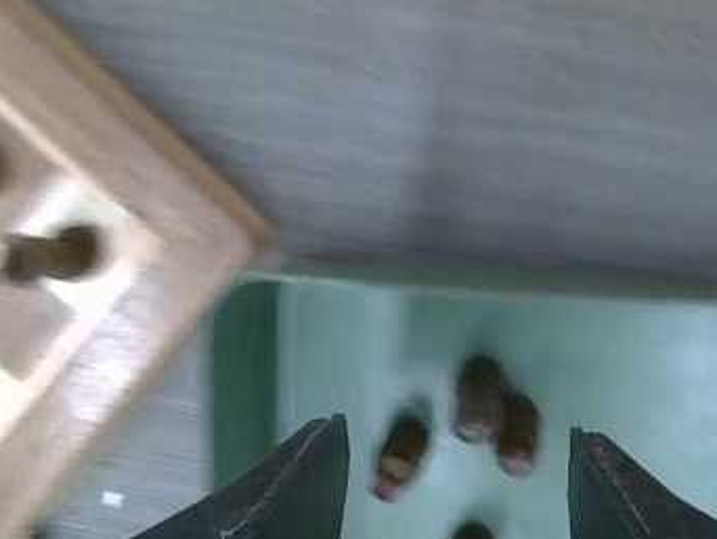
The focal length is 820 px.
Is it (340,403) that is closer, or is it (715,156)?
(715,156)

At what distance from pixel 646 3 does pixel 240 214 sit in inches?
5.28

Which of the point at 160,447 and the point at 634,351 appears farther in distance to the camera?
the point at 160,447

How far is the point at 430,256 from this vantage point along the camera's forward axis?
258 millimetres

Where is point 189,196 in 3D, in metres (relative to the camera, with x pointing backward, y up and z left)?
(-0.244, 0.020, 0.047)

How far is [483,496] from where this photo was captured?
10.33 inches

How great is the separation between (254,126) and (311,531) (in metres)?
0.17

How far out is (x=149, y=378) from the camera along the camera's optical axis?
0.26 m

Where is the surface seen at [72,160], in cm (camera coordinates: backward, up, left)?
(-25.0, 3.0, 8.0)

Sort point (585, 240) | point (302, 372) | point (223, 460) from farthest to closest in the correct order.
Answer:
point (302, 372)
point (585, 240)
point (223, 460)

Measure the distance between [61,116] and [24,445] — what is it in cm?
10.0

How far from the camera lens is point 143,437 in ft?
0.93

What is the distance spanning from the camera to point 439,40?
25.2 cm

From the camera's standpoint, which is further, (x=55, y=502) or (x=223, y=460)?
(x=55, y=502)

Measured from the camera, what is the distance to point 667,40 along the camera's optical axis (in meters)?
0.24

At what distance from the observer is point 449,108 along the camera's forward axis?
0.25 metres

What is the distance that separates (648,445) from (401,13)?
0.505 feet

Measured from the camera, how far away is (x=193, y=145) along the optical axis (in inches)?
10.57

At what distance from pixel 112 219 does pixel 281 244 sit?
0.05 m

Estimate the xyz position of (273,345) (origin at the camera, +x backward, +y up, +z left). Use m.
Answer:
(-0.265, -0.024, 0.026)

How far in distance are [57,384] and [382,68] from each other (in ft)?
0.45

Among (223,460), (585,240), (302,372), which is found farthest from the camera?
(302,372)

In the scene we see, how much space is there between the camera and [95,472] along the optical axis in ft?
0.94
